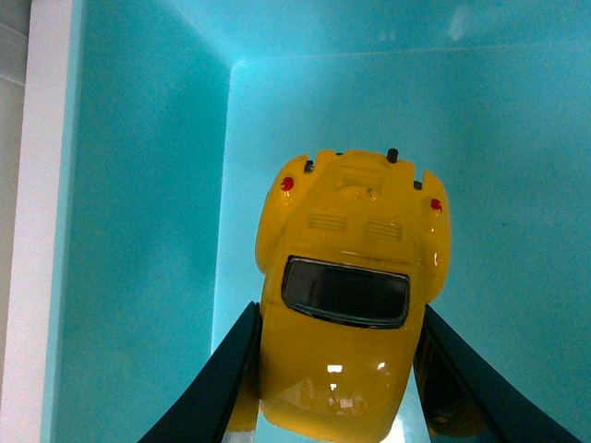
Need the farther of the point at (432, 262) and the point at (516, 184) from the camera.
the point at (516, 184)
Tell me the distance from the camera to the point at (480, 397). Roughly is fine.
7 centimeters
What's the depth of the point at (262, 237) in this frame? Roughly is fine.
9 centimeters
